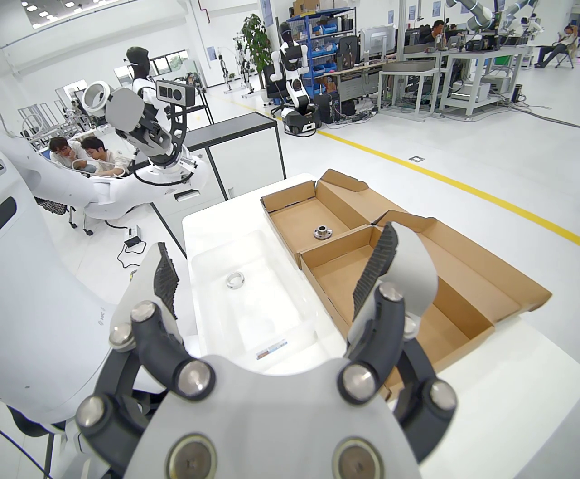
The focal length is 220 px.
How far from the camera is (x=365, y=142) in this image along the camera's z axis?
3.015 metres

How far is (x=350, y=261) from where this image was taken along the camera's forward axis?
57.3 centimetres

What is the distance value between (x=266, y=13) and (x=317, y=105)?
2.608 meters

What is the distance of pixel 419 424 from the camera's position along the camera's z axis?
0.050 m

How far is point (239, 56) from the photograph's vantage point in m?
5.037

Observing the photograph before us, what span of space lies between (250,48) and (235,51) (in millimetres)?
1107

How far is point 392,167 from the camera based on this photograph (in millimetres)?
2395

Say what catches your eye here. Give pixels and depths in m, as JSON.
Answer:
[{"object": "sticker", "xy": [271, 350], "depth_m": 0.437}]

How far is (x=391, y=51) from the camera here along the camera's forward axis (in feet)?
12.720

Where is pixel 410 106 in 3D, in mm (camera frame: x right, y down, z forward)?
(2378, -2247, 3773)

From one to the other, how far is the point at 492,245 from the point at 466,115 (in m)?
2.866

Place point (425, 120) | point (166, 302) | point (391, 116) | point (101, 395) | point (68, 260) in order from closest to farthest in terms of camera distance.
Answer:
point (101, 395)
point (166, 302)
point (68, 260)
point (425, 120)
point (391, 116)

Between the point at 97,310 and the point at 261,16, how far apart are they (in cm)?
617.9

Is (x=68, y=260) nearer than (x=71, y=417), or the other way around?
(x=71, y=417)

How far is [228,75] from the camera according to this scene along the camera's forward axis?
5.320 metres

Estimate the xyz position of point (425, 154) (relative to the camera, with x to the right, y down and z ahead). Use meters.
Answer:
(1.724, -0.896, 2.473)

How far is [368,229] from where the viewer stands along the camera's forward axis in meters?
0.574

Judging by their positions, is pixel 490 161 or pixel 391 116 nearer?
pixel 490 161
